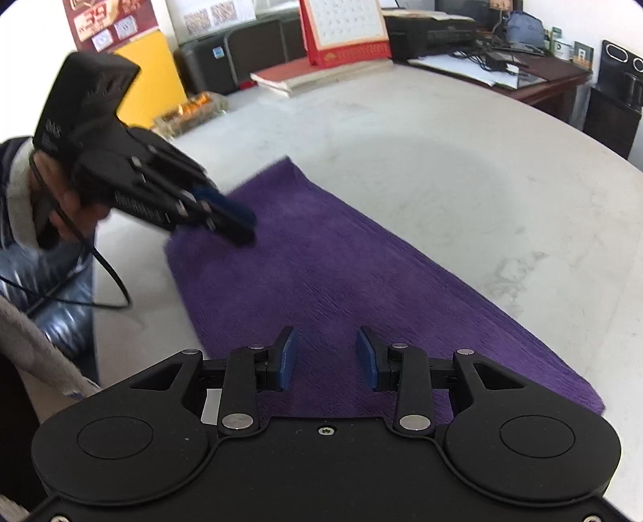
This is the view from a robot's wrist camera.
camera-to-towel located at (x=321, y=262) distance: 211 millimetres.
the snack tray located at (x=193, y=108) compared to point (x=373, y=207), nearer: Point (x=373, y=207).
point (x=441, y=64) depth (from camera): 612 millimetres.
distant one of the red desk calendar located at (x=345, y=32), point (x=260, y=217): The red desk calendar located at (x=345, y=32).
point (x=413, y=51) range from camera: 642 millimetres.
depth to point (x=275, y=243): 230 millimetres.
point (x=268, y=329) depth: 168 millimetres.
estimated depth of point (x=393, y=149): 315 millimetres.
